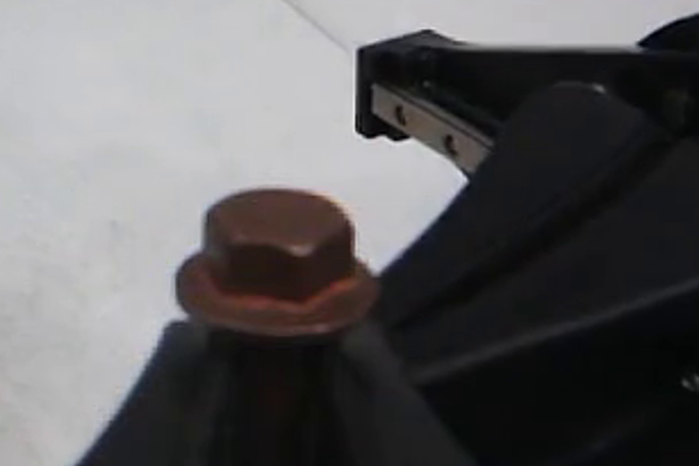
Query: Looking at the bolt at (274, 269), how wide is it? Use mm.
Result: 17 mm
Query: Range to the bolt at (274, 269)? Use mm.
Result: 106 mm
